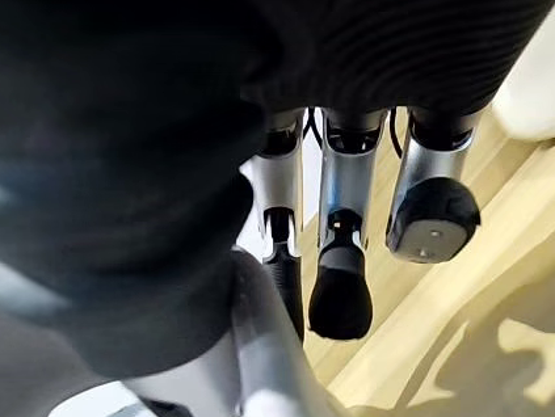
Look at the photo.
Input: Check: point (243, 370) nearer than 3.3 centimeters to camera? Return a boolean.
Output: False
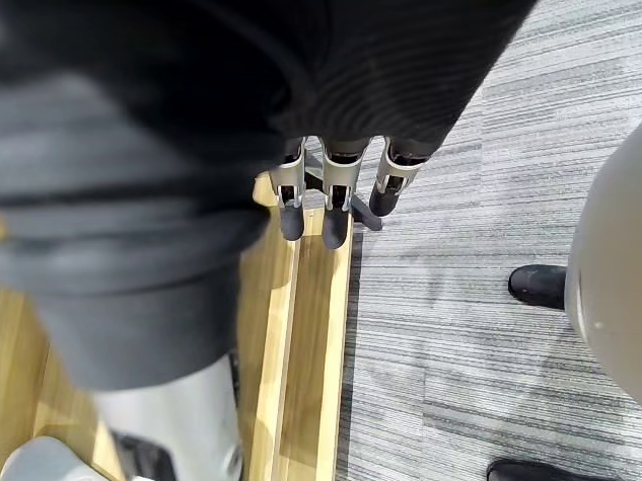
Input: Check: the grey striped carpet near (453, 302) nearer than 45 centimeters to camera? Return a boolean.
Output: False
